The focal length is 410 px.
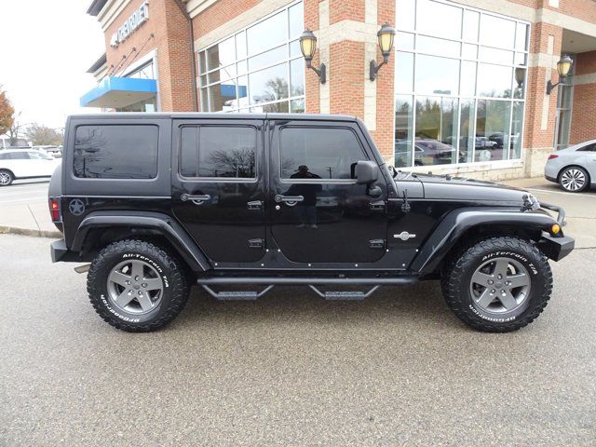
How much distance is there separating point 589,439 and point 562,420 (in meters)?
0.16

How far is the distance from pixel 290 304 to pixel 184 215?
145 centimetres

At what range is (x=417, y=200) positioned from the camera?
3.50 m

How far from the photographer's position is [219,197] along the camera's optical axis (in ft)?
11.5

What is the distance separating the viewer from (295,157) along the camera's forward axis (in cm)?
353

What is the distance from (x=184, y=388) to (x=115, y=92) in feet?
60.0

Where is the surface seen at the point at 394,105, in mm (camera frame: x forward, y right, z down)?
(10156, 2395, -2928)

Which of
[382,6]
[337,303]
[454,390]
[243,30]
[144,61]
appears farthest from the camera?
[144,61]

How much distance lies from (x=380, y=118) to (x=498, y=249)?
7.02m

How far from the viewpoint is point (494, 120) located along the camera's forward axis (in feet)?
42.6

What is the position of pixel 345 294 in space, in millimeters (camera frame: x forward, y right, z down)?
(3527, 406, 615)

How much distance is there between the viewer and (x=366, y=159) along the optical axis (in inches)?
138

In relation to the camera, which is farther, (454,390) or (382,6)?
(382,6)

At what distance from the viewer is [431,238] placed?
11.6 feet

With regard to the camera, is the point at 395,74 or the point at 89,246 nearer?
the point at 89,246

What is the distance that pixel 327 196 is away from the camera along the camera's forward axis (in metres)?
3.48

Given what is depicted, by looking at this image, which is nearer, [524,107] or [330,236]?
[330,236]

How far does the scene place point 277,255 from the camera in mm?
3625

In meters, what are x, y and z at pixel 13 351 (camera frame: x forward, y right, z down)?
(3.33, -2.32, 1.04)

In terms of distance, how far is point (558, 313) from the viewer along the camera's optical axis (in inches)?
152

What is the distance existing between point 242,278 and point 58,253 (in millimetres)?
1692

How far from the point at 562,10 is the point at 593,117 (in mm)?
5965

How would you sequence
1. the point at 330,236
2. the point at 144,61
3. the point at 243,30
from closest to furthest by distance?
1. the point at 330,236
2. the point at 243,30
3. the point at 144,61
